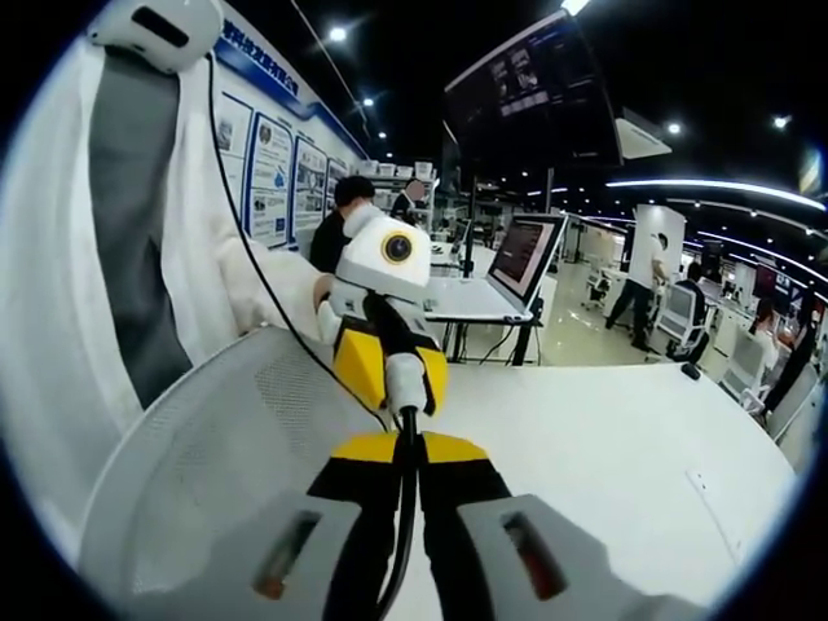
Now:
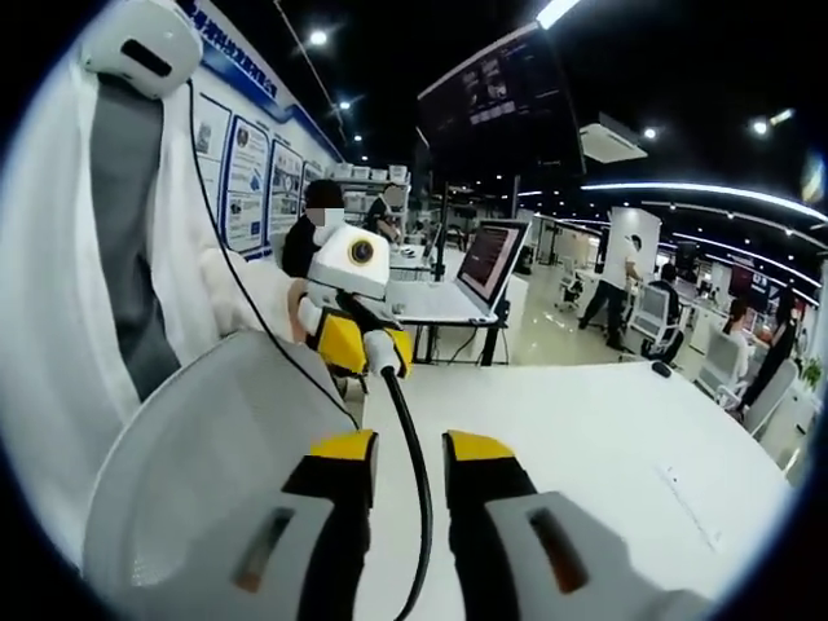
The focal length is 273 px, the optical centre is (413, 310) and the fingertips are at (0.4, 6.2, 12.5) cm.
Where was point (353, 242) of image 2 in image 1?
[388, 236]
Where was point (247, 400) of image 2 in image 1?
[267, 400]
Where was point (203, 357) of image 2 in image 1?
[219, 356]
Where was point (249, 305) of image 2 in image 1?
[271, 301]
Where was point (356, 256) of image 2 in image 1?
[391, 253]
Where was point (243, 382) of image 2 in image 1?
[263, 381]
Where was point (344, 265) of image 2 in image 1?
[377, 263]
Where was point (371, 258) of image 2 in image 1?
[409, 255]
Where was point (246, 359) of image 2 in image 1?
[267, 357]
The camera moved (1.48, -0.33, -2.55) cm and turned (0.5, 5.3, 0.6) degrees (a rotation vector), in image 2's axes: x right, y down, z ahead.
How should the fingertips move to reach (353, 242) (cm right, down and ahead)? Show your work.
Match in image 1: (388, 236)
Lens distortion: small
With the camera's turn undone = (388, 236) rotated by (-0.5, -5.3, -0.6) degrees = (362, 238)
Disparity in x = 362 - 353 = 9 px, too small to triangulate
Depth ≈ 25.7 cm
Right of the camera ≈ -5.9 cm
Down from the camera ≈ -6.7 cm
From the fingertips = (right, down, depth) - fingertips = (-5.9, -6.7, 25.7) - (0.4, 6.2, 12.5) = (-6.3, -12.9, 13.2) cm
Is that point where the fingertips would close? no
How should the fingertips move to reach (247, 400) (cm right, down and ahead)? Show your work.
Match in image 1: (267, 400)
Lens distortion: too large to triangulate
Depth ≈ 22.9 cm
Right of the camera ≈ -16.9 cm
Down from the camera ≈ 9.2 cm
From the fingertips = (right, down, depth) - fingertips = (-16.9, 9.2, 22.9) - (0.4, 6.2, 12.5) = (-17.3, 3.0, 10.4) cm
Is that point where the fingertips would close? no
